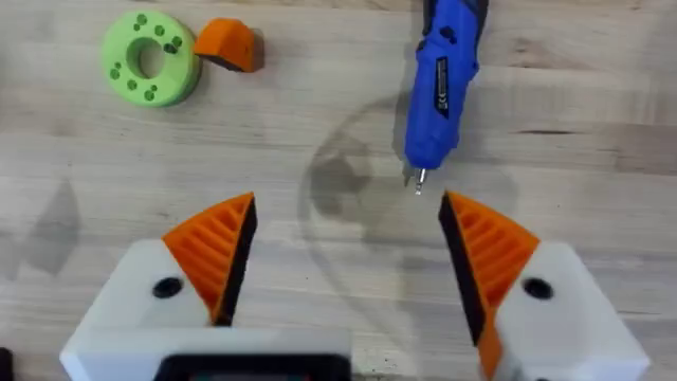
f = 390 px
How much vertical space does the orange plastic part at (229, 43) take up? 8.8 centimetres.
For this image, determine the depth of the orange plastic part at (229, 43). 30.8 centimetres.
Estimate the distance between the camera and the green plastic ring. 36.1 centimetres.
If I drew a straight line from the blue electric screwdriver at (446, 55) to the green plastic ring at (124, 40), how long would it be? 29.5 centimetres.
